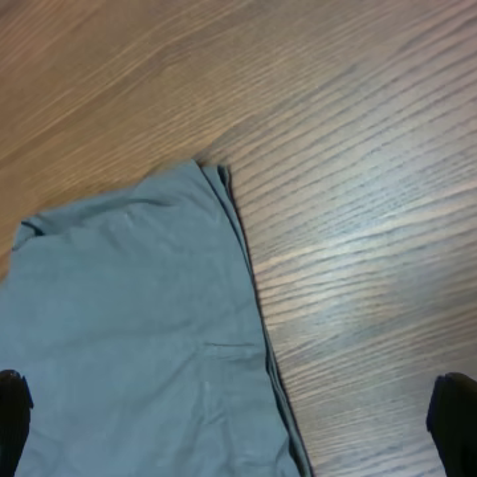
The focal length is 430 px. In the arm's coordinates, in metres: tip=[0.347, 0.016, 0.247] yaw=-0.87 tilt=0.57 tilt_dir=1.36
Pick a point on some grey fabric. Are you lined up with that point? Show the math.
Grey fabric: pixel (119, 313)
Going straight down, the gripper lands at: (350, 285)
Error right in the image ≈ -0.217 m
Error up in the image ≈ -0.038 m
Image right, in the arm's axes = (cos(yaw), sin(yaw)) = (cos(-0.87), sin(-0.87)) = (0.645, -0.764)
Image up, in the arm's axes = (-sin(yaw), cos(yaw)) = (0.764, 0.645)
Move = error right × image right + error up × image up = -0.217 × (0.645, -0.764) + (-0.038) × (0.764, 0.645) = (-0.169, 0.141) m
Goal = tip + move = (0.347, 0.016) + (-0.169, 0.141) = (0.178, 0.157) m
Length of the move = √((-0.169)² + 0.141²) = 0.220 m
Lined up (within 0.02 m)? 0.220 ≥ 0.02, so no
